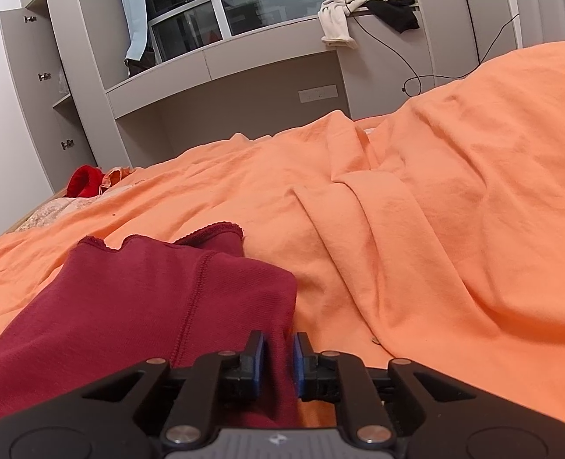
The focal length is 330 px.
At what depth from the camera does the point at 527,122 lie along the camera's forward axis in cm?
22.2

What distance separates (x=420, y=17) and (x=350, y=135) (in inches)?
56.66

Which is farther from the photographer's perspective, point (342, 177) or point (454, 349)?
point (342, 177)

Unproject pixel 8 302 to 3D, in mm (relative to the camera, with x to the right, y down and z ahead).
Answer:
(-419, 98, 353)

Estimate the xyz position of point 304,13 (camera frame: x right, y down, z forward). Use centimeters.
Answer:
(16.6, -167.0, 209.3)

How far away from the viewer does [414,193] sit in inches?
9.35

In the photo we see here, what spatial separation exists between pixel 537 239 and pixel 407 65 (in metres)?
1.59

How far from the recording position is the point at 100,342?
5.65 inches

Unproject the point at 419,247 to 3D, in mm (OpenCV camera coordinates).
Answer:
(93, 11, 207)

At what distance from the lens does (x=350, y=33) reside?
1.40 metres

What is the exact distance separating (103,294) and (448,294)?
22.2 centimetres

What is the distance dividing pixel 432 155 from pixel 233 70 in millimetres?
1607

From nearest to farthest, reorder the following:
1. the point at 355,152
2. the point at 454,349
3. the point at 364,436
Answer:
1. the point at 364,436
2. the point at 454,349
3. the point at 355,152

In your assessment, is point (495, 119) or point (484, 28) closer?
point (495, 119)

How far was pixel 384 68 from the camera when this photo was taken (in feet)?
4.77

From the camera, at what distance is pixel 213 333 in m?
0.15

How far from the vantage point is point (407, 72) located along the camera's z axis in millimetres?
1441

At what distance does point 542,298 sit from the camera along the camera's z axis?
135 millimetres

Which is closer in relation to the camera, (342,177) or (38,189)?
(342,177)

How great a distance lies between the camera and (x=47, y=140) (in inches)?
70.38

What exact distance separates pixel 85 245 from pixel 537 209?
0.40m

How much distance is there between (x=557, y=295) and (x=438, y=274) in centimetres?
8.1

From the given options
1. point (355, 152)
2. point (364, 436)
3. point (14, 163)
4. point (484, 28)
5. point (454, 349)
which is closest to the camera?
point (364, 436)
